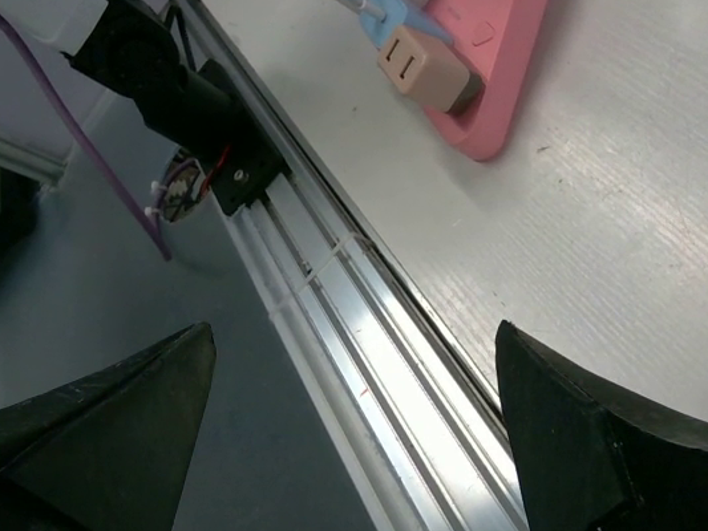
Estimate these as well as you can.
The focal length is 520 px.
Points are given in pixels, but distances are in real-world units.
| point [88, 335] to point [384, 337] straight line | 37.8cm |
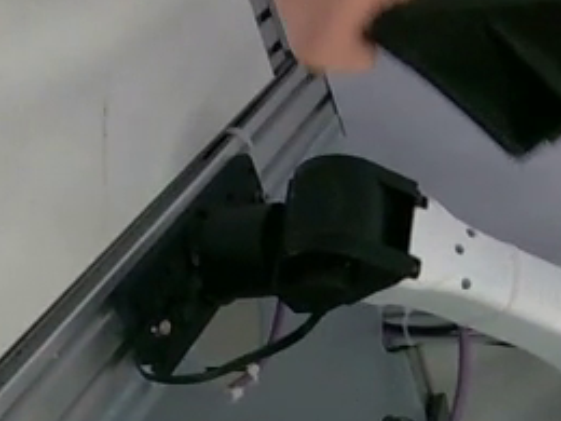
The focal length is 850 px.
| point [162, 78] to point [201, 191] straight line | 8.1cm |
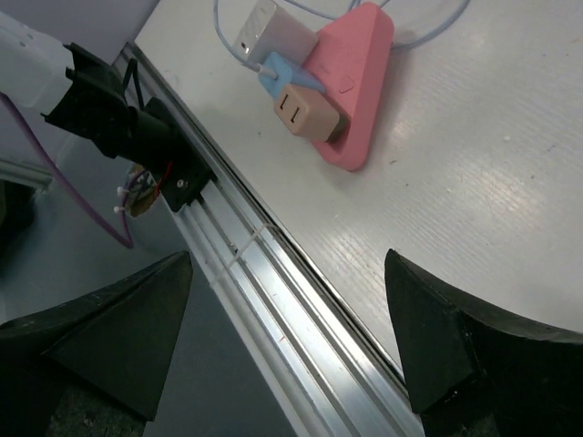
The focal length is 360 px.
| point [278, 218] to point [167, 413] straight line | 23.4cm |
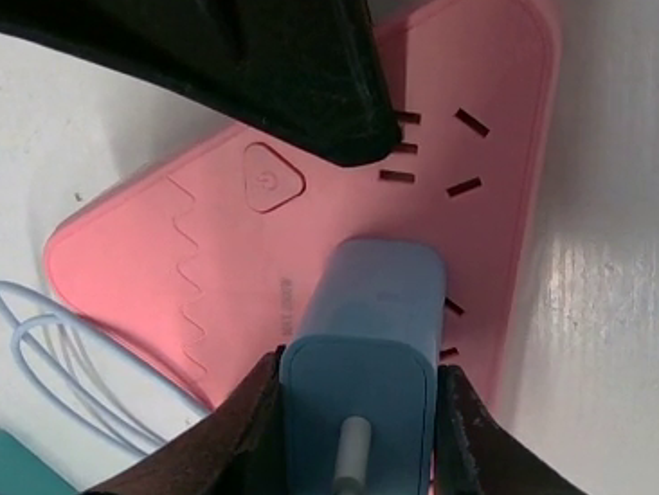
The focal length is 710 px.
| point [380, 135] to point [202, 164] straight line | 4.0cm |
